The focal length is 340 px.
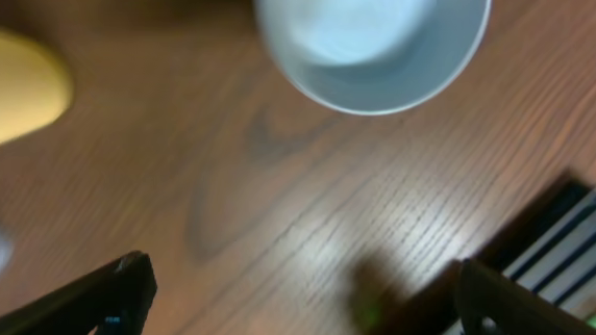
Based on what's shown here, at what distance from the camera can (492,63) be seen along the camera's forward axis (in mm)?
226

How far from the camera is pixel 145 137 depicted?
24.1cm

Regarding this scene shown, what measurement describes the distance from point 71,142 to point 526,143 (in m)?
0.327

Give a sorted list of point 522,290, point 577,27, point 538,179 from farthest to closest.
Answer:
point 538,179
point 577,27
point 522,290

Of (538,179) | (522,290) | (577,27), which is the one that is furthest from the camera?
(538,179)

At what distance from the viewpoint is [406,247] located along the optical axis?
0.261 meters

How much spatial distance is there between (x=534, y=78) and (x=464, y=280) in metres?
0.203

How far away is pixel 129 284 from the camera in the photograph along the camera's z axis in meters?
0.084

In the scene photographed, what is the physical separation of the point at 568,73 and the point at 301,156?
192 millimetres

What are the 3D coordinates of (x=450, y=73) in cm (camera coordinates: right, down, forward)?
(9.0, -5.5, 19.6)

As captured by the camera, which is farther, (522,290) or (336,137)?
(336,137)

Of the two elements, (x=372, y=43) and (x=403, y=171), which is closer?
(x=372, y=43)

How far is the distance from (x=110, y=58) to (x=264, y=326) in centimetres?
23.4

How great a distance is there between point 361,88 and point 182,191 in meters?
0.148

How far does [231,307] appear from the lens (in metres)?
0.276

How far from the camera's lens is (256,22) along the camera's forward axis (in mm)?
222

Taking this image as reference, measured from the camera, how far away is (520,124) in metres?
0.236

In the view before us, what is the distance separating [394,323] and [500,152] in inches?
6.25

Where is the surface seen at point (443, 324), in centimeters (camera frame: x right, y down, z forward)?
(11.9, 12.8, 27.5)

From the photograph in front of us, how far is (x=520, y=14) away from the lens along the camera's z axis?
0.715 feet

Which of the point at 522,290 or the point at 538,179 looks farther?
the point at 538,179

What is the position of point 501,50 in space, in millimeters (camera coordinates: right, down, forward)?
(137, -79, 224)

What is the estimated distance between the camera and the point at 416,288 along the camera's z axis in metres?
0.270
